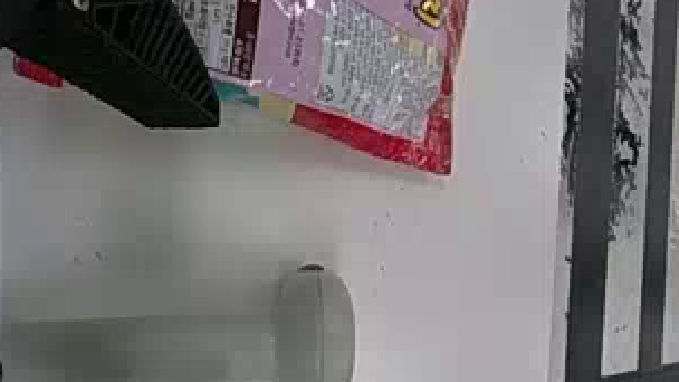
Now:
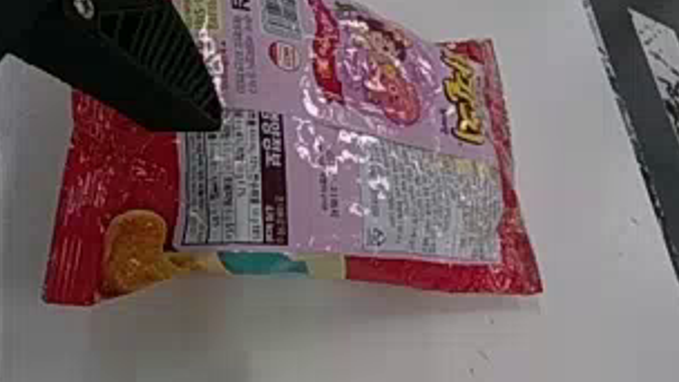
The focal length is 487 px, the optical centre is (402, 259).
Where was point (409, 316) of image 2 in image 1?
[335, 167]
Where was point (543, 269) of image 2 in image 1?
[456, 156]
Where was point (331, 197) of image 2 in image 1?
[295, 46]
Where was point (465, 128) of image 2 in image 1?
[427, 9]
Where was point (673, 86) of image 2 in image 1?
[634, 2]
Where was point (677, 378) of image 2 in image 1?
[529, 269]
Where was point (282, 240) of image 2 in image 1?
[246, 75]
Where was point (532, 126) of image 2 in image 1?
[487, 19]
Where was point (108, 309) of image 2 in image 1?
[66, 92]
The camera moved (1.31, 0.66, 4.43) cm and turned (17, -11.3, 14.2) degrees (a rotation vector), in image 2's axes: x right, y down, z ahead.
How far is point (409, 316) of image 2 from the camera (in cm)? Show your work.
In image 1: (335, 167)
Lens distortion: small
Without the rotation = (335, 167) rotated by (-17, 11.3, -14.2) degrees = (429, 319)
Disparity in x = 429 - 409 = 20 px
Pixels from centre = 429 - 402 = 27 px
Depth = (focal length × move right - pixels from centre × move ahead) / disparity = (487 × 1.31 - 27 × 4.43) / 20 = (637.97 - 119.61) / 20 = 518.36 / 20 = 25.9 cm
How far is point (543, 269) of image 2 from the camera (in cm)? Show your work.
In image 1: (456, 156)
Lens distortion: small
Without the rotation = (456, 156) rotated by (-17, 11.3, -14.2) degrees = (544, 278)
Disparity in y = 278 - 269 = 9 px, too small to triangulate
Depth by eye ≈ 32.3 cm
